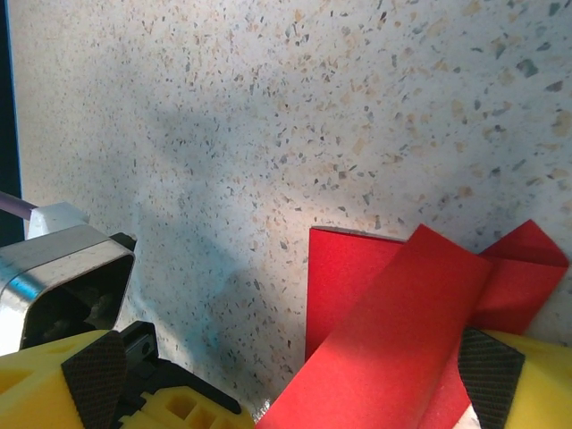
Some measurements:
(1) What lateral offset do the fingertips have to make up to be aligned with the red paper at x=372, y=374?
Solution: Right 22 millimeters
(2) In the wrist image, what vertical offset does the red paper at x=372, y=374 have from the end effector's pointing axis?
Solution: Down 7 millimeters
